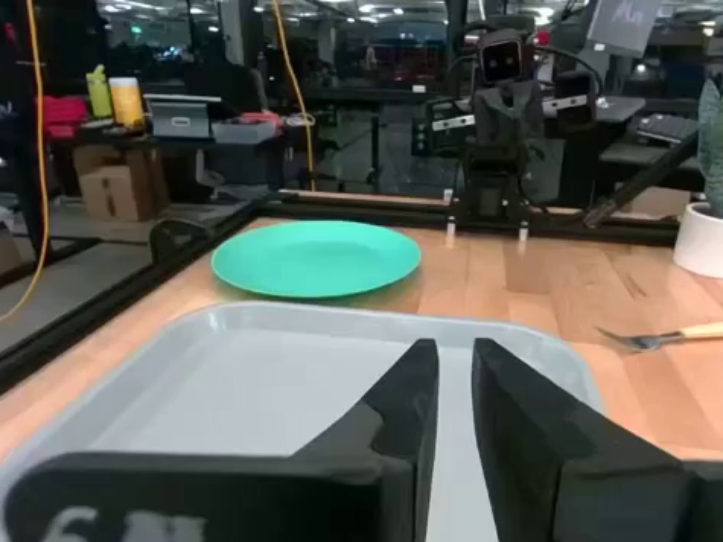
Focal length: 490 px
The spot at column 34, row 264 is it farther from camera than the spot at column 608, row 162?

Yes

Guess how far the spot at column 113, row 133 is from the lens. I need it in centimetres. Roughly is fine.

198 cm or so.

Between the spot at column 350, row 390 and the spot at column 181, row 288, which is nearer the lens?

The spot at column 350, row 390 is the nearer one.

Tell me the distance between the camera and the spot at column 373, row 253. I need it in centimetres. Roughly is fine.

The depth is 66 cm.

From the camera, how far is the spot at column 694, row 416? I need it in centimetres. Roughly is fine.

35 cm, roughly.

